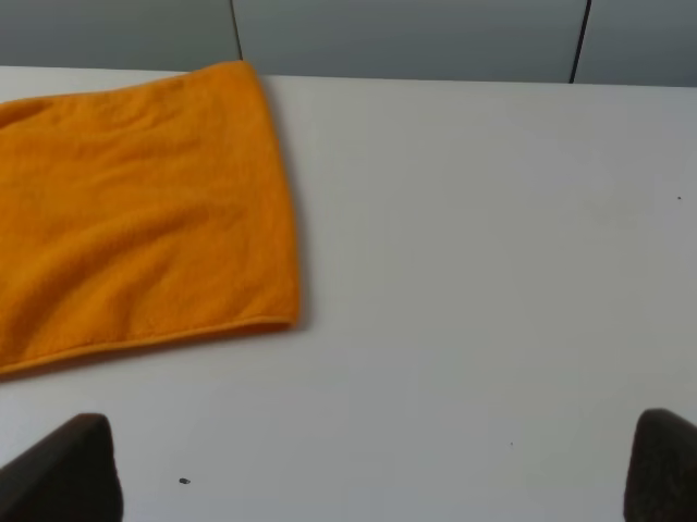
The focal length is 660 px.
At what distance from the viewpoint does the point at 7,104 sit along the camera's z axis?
1.859 ft

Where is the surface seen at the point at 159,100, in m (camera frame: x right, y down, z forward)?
(-0.166, -0.141, 0.578)

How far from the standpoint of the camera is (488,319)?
1.417ft

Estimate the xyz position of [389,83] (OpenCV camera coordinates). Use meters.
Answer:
(0.034, -0.162, 0.596)

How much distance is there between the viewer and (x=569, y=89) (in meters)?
0.59

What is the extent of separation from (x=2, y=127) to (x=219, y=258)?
246 mm

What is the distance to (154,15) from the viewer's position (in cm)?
68.6

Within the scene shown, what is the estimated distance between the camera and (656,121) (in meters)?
0.56

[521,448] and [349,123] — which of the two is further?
[349,123]

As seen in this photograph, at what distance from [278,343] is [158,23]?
0.43m

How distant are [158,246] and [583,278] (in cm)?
29.4

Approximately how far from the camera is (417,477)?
1.184 feet

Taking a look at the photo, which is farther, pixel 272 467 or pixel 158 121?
pixel 158 121

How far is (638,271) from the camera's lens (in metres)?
0.46

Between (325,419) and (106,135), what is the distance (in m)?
0.31

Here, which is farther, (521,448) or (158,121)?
(158,121)

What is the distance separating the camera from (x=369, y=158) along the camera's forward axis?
20.99 inches

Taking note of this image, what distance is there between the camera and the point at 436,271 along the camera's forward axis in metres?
0.46

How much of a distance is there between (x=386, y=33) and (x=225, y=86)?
0.18m

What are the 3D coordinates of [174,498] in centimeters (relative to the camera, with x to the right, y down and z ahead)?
(-9.4, 12.6, 35.7)

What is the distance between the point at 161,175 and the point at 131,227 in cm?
6.0
